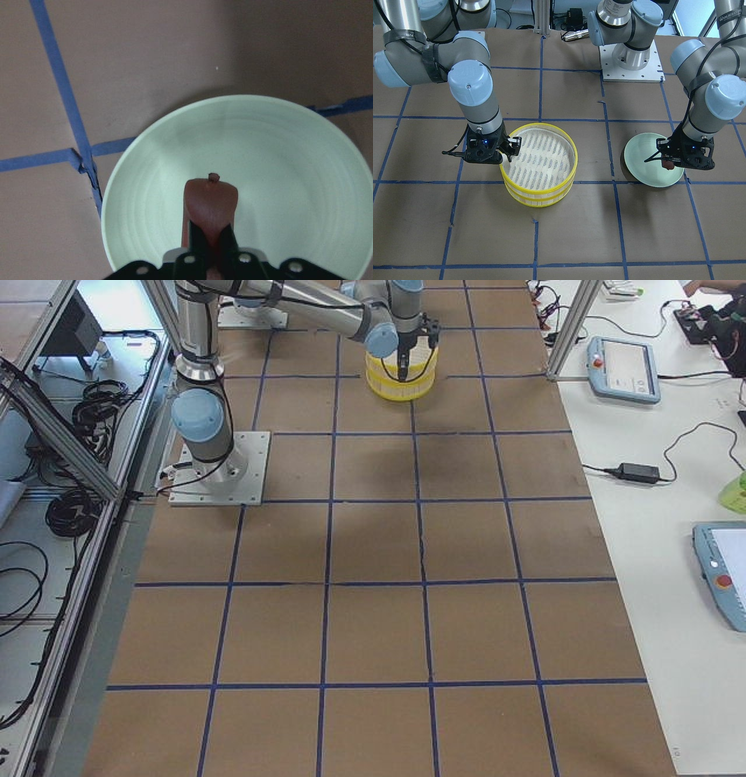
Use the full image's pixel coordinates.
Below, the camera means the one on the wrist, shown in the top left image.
Quick one: depth of the plate at (291, 169) in cm? No need to be exact. Don't use digits.

Twenty centimetres.

Please estimate how far the plate at (291, 169) lies from the bun at (211, 201). Give it in cm. No need to be exact. Don't use digits.

Nine centimetres.

i need the depth for the bun at (211, 201)
Give it in cm. No need to be exact. Don't use digits.

Fifteen centimetres.

For this image, determine the depth of the spot at (208, 100). Give it in cm. No need to be exact. Don't use digits.

Seventeen centimetres.

closer one? the spot at (192, 214) / the spot at (262, 235)

The spot at (192, 214).

